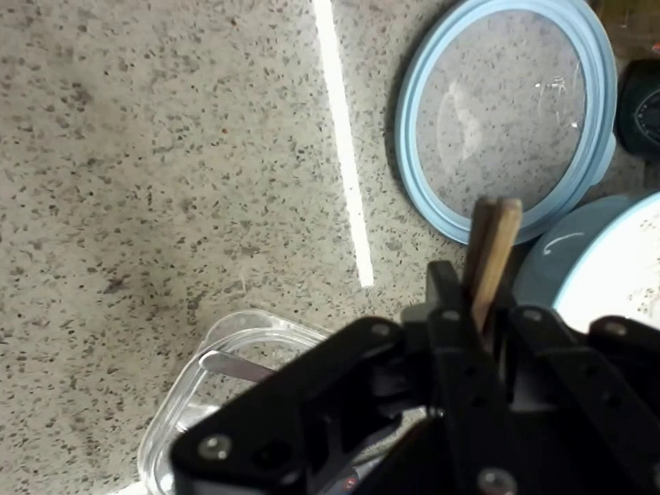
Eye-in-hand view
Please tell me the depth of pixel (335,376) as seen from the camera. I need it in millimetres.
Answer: I'd say 104 mm.
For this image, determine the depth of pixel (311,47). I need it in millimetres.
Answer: Depth: 304 mm.
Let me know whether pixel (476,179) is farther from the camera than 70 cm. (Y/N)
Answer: N.
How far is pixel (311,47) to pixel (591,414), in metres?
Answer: About 0.271 m, straight-line.
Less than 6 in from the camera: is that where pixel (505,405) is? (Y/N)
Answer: Y.
